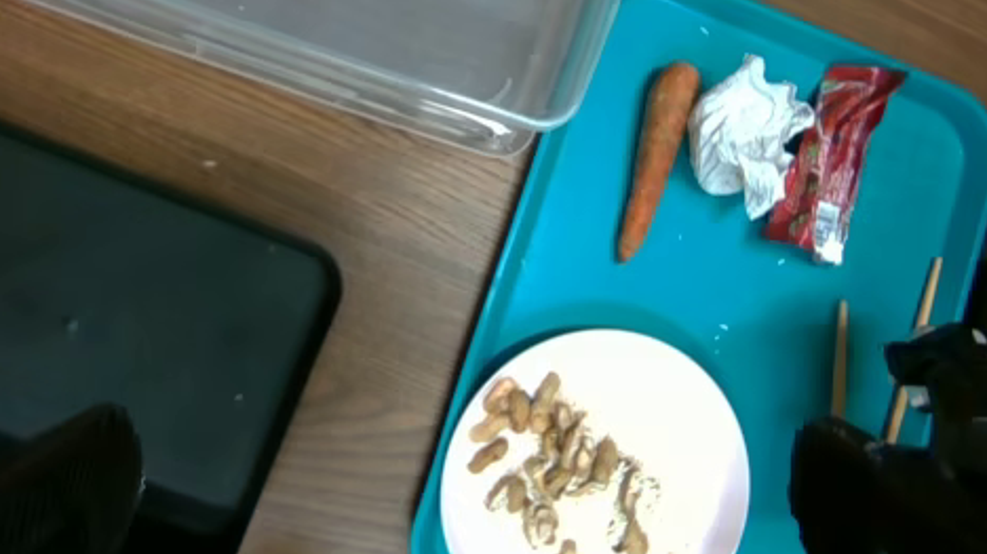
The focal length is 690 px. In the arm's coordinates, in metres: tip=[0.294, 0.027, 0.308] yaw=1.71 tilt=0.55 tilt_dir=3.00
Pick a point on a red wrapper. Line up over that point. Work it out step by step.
Red wrapper: pixel (810, 218)
Going straight down, the gripper lands at: (375, 291)
Offset right in the picture ≈ 0.263 m
Offset up in the picture ≈ 0.048 m
Picture right, in the arm's axes = (cos(yaw), sin(yaw)) = (cos(1.71), sin(1.71)) = (-0.139, 0.990)
Picture up, in the arm's axes = (-sin(yaw), cos(yaw)) = (-0.990, -0.139)
Move = offset right × picture right + offset up × picture up = 0.263 × (-0.139, 0.990) + 0.048 × (-0.990, -0.139) = (-0.084, 0.254) m
New position = tip + move = (0.294, 0.027) + (-0.084, 0.254) = (0.210, 0.281) m
Length of the move = √((-0.084)² + 0.254²) = 0.268 m
Lined up to begin with (within 0.02 m)? 0.268 ≥ 0.02, so no
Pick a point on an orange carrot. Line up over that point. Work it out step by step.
Orange carrot: pixel (673, 91)
Going straight down, the gripper lands at: (375, 291)
Offset right in the picture ≈ 0.173 m
Offset up in the picture ≈ 0.121 m
Picture right, in the arm's axes = (cos(yaw), sin(yaw)) = (cos(1.71), sin(1.71)) = (-0.139, 0.990)
Picture up, in the arm's axes = (-sin(yaw), cos(yaw)) = (-0.990, -0.139)
Move = offset right × picture right + offset up × picture up = 0.173 × (-0.139, 0.990) + 0.121 × (-0.990, -0.139) = (-0.144, 0.154) m
New position = tip + move = (0.294, 0.027) + (-0.144, 0.154) = (0.150, 0.181) m
Length of the move = √((-0.144)² + 0.154²) = 0.211 m
Lined up to begin with (within 0.02 m)? 0.211 ≥ 0.02, so no
